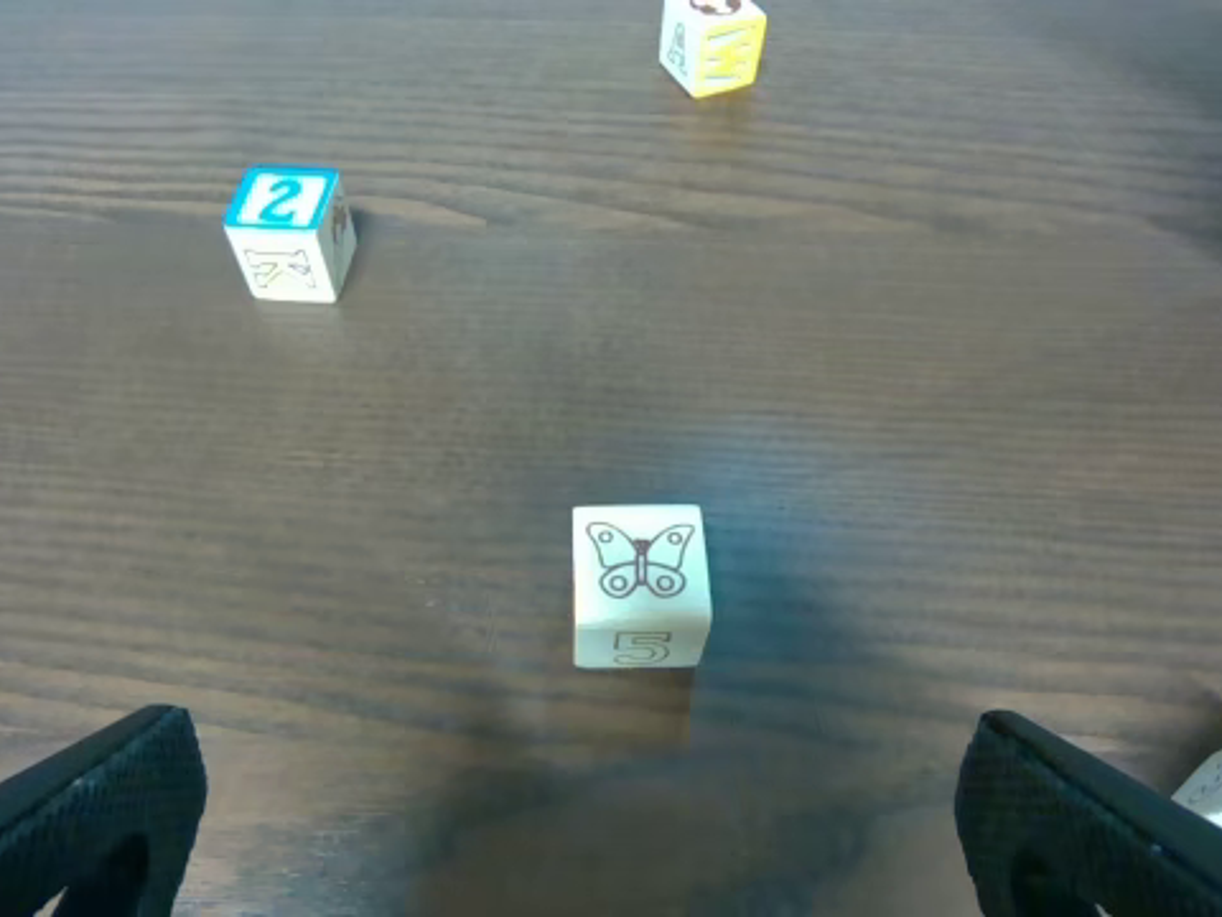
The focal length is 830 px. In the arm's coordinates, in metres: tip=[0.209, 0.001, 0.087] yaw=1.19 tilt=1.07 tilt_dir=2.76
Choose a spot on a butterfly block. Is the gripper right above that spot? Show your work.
Butterfly block: at (637, 543)
Where the gripper would land: (565, 885)
Gap right in the image ≈ 0.016 m
Gap up in the image ≈ 0.065 m
Image right, in the arm's axes = (cos(yaw), sin(yaw)) = (cos(1.19), sin(1.19)) = (0.372, 0.928)
Image up, in the arm's axes = (-sin(yaw), cos(yaw)) = (-0.928, 0.372)
Move = gap right × image right + gap up × image up = 0.016 × (0.372, 0.928) + 0.065 × (-0.928, 0.372) = (-0.054, 0.039) m
Target = tip + move = (0.209, 0.001) + (-0.054, 0.039) = (0.155, 0.040) m
Length of the move = √((-0.054)² + 0.039²) = 0.067 m
Lined up (within 0.02 m)? 0.067 ≥ 0.02, so no
